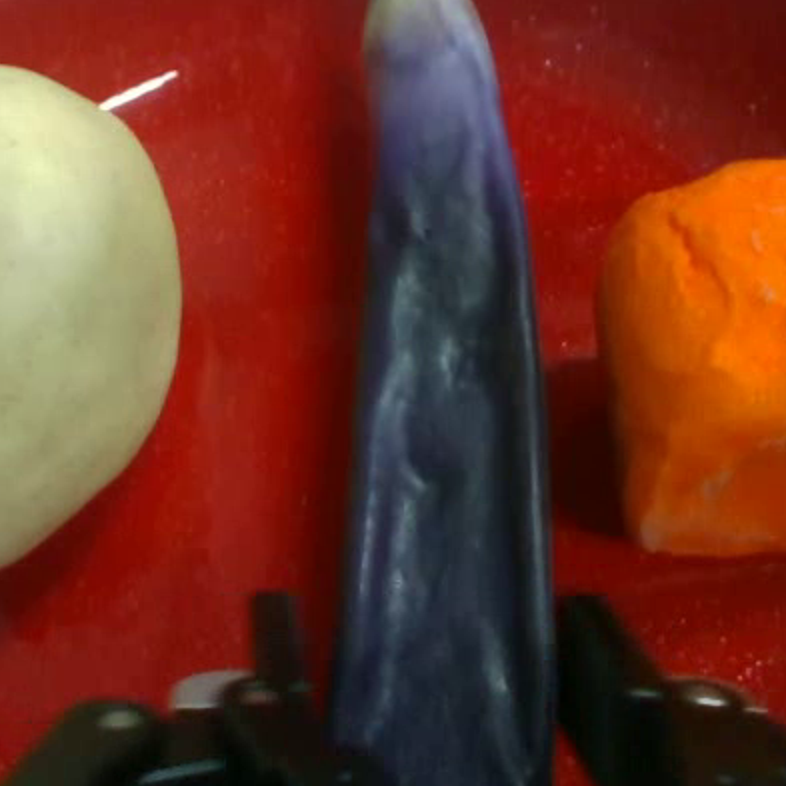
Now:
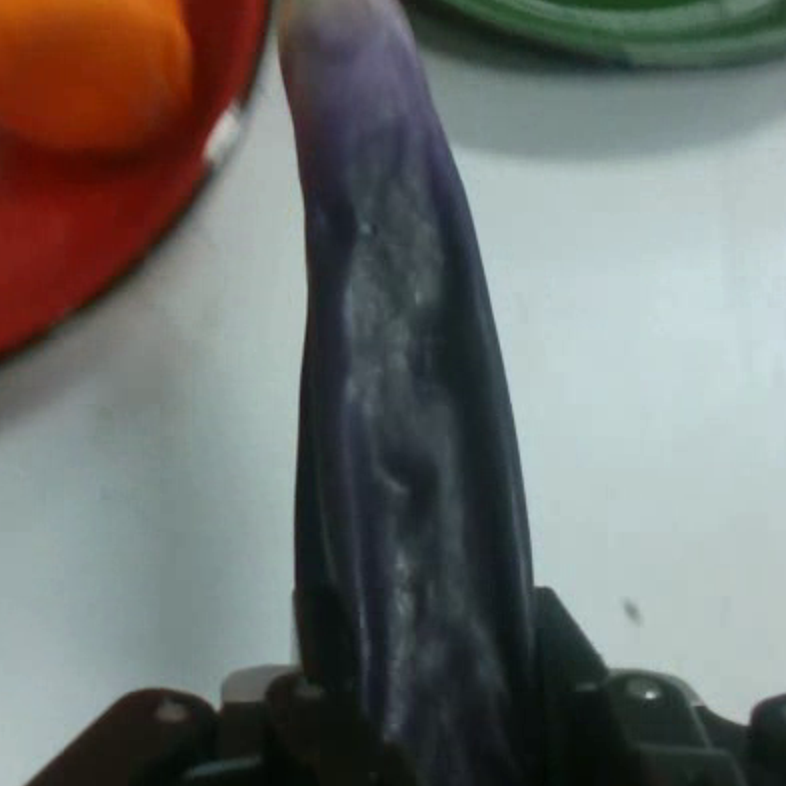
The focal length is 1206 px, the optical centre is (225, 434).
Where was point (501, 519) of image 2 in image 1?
moved
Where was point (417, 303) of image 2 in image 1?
moved
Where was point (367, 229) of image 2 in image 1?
moved
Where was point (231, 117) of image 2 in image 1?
out of view
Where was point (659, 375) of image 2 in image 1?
out of view
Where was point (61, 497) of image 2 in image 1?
out of view
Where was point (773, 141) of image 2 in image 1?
out of view
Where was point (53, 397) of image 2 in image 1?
out of view
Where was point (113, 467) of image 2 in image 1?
out of view
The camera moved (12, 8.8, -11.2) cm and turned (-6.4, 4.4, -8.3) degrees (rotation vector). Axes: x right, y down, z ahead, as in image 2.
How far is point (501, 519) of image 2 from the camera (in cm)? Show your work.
Match in image 1: it moved, so can't triangulate
Depth ~ 16.9 cm
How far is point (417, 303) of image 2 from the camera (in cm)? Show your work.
Match in image 1: it moved, so can't triangulate
Depth ~ 18.2 cm
